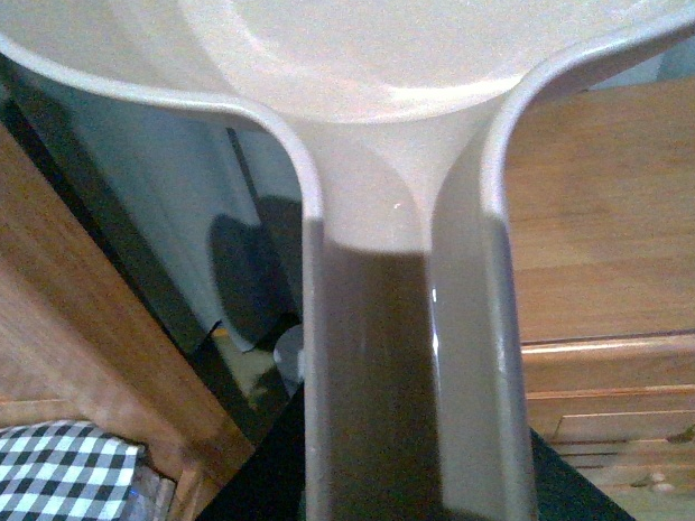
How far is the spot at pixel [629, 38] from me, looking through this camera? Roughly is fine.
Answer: I'd say 7 cm.
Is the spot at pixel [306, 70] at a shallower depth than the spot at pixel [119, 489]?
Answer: yep
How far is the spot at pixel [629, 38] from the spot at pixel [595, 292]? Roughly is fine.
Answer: 36 cm
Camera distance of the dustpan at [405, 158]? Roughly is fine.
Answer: Roughly 10 cm.
